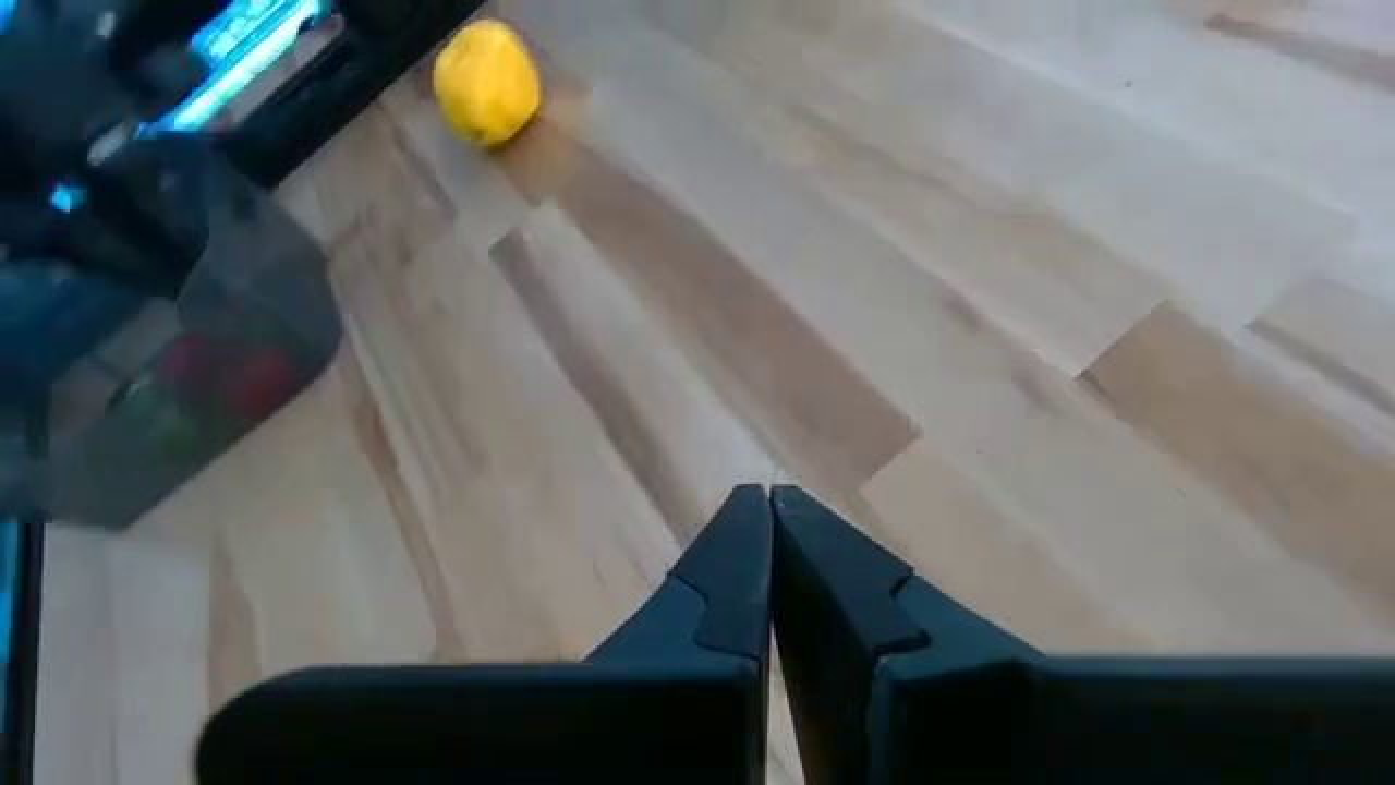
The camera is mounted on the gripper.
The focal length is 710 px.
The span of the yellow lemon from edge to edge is 2.3 inches.
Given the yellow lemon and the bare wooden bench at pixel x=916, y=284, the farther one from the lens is the yellow lemon.
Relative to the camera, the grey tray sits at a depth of 13.6 inches.
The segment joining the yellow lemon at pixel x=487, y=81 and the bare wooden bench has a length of 10.1 inches.
